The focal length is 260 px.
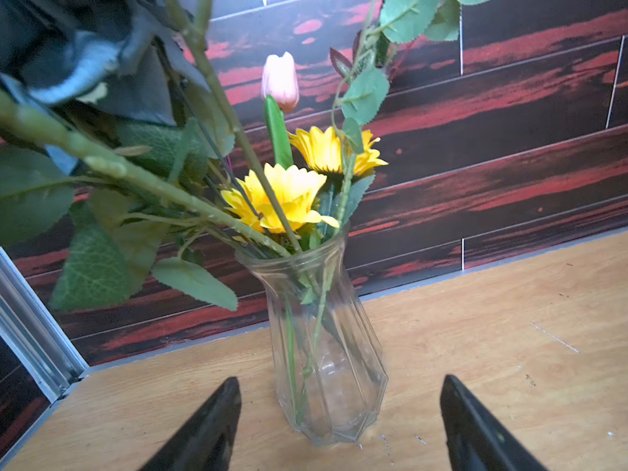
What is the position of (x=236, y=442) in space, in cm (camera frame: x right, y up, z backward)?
(-7.6, -19.1, -26.4)

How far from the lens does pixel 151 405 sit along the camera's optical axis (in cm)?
33.8

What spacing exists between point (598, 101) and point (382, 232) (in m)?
0.352

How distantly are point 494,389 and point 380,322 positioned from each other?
0.144 metres

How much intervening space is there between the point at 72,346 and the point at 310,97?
0.532m

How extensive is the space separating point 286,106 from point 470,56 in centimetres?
26.4

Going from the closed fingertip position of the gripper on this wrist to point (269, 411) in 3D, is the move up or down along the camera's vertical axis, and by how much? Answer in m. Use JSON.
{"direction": "down", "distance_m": 0.124}

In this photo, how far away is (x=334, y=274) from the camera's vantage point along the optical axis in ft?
0.635

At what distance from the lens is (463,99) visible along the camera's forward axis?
1.121 feet

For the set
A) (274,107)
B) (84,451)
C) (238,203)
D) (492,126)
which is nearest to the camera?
(238,203)

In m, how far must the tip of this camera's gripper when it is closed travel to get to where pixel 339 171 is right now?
0.135

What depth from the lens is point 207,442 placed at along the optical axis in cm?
7.3

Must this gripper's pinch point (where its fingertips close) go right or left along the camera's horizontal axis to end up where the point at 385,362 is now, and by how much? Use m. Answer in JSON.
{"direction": "right", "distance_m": 0.075}

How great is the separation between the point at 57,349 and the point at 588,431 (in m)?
0.677

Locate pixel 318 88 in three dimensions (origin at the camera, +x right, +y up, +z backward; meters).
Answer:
(0.008, 0.173, -0.335)

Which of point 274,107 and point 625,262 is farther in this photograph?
point 625,262

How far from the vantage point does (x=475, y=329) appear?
30.0cm

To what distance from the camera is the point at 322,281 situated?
7.35 inches

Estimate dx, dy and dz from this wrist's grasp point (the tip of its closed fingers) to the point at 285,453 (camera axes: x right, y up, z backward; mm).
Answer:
(-33, -135, -147)

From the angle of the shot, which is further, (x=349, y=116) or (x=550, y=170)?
(x=550, y=170)

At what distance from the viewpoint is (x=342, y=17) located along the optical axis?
0.310m

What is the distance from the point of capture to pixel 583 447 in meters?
0.181

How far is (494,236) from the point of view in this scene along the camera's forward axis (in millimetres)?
411

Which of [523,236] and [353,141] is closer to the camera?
[353,141]

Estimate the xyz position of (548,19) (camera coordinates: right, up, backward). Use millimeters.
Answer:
(295, 255, -310)

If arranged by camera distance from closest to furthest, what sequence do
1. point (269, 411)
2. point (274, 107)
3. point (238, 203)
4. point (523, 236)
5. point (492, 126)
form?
point (238, 203), point (274, 107), point (269, 411), point (492, 126), point (523, 236)

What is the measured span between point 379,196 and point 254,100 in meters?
0.205
